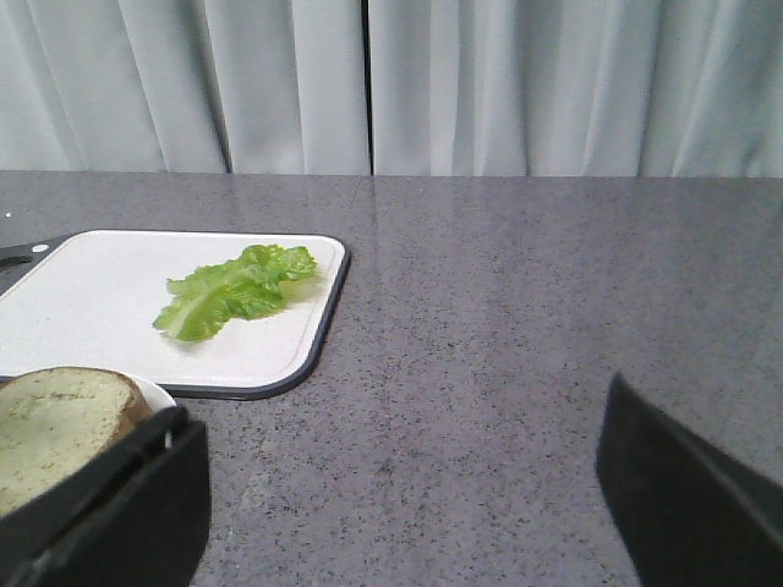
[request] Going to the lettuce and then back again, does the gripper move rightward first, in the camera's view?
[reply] No.
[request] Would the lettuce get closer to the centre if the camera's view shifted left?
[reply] Yes.
